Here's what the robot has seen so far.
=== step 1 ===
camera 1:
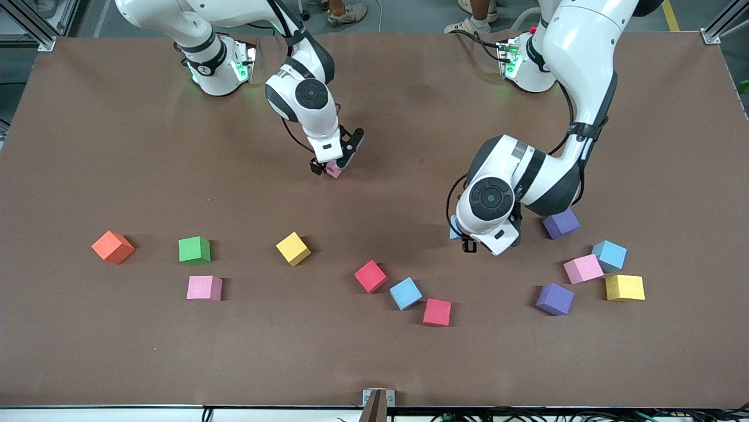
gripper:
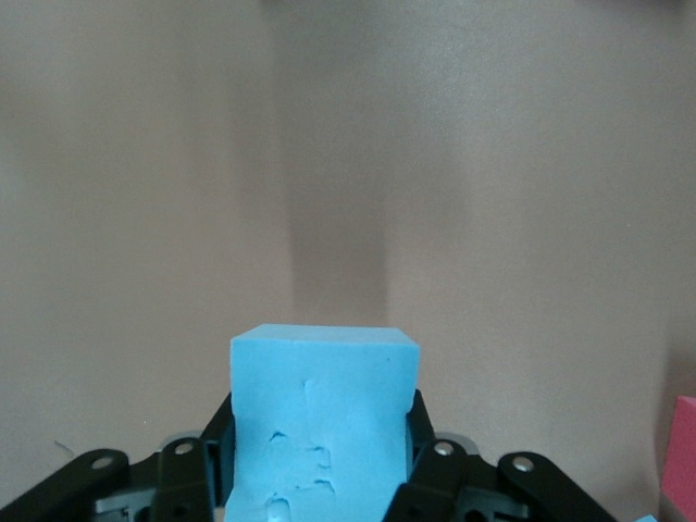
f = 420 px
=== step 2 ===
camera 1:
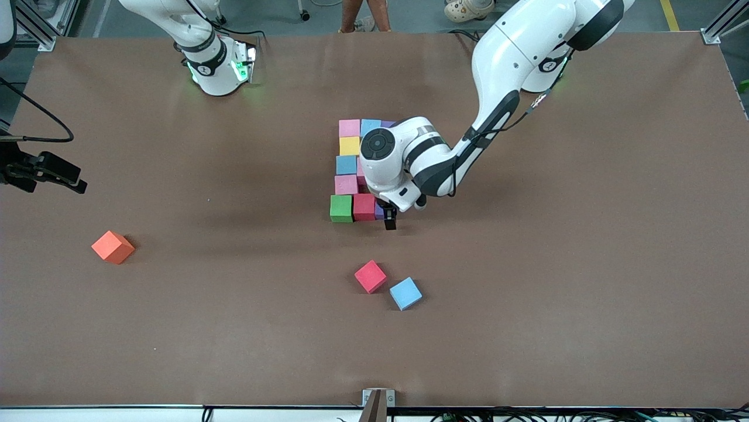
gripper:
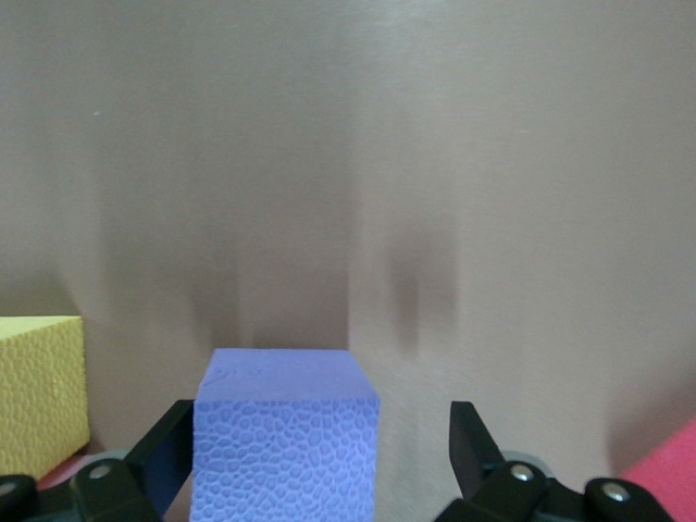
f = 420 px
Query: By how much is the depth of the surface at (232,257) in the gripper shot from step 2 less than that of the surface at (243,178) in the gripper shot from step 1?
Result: 3.8 inches
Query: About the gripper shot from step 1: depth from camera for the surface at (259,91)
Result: approx. 11.2 inches
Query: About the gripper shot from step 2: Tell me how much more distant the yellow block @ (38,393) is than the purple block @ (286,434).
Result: approx. 1.7 inches
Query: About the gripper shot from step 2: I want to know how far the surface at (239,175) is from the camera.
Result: approx. 7.5 inches
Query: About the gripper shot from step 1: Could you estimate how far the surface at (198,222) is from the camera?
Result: approx. 11.8 inches
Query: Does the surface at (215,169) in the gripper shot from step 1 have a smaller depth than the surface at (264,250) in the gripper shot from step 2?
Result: no
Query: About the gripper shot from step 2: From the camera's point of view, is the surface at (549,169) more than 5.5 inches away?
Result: yes
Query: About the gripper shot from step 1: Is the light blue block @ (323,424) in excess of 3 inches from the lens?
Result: yes
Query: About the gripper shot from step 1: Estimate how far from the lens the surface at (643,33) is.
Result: approx. 9.4 inches
